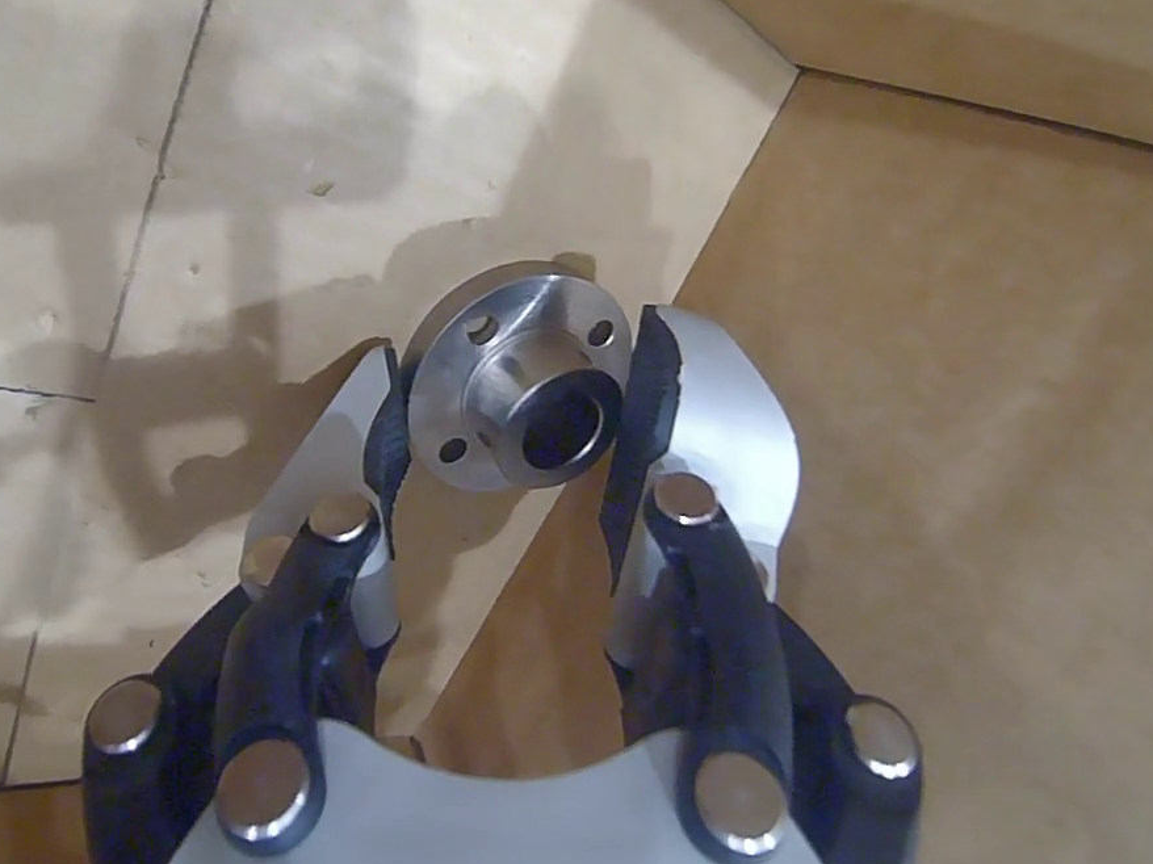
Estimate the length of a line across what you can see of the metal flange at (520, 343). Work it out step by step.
Actual span ≈ 4.4 cm
Edges: (520, 264), (520, 489)
Span in the image = 489 - 264 = 225 px
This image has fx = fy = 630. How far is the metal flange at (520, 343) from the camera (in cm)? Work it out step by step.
Distance = focal length * actual span / span in the image = 630 * 4.4 / 225 = 12.3 cm
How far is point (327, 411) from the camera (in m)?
0.109
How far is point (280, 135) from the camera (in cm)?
10.0
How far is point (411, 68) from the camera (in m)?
0.103
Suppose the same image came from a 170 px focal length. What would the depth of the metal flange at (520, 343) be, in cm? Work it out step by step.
Distance = focal length * actual span / span in the image = 170 * 4.4 / 225 = 3.3 cm
